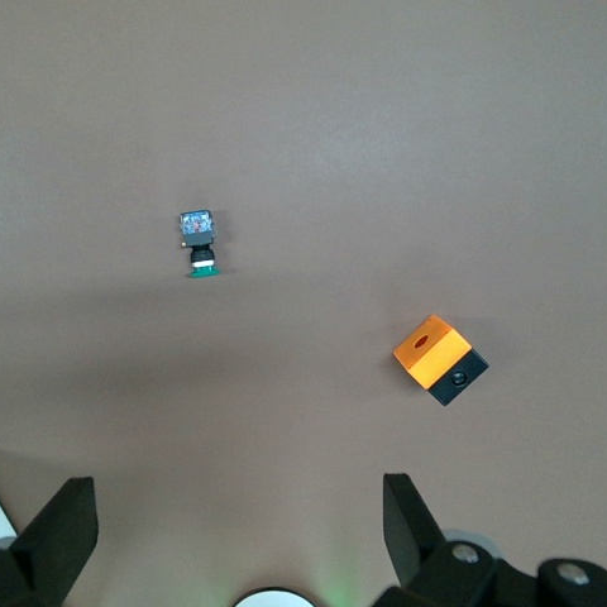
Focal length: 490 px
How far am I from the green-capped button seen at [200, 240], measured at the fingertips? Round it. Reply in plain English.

Straight-line range from the fingertips to the green-capped button seen at [200, 240]: 44 cm.

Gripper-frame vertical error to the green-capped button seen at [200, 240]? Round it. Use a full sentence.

The gripper's vertical error to the green-capped button seen at [200, 240], expressed in its own frame, is 9 cm up.

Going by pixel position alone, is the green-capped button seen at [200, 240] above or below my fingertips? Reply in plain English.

In the picture, the green-capped button seen at [200, 240] is above the fingertips.

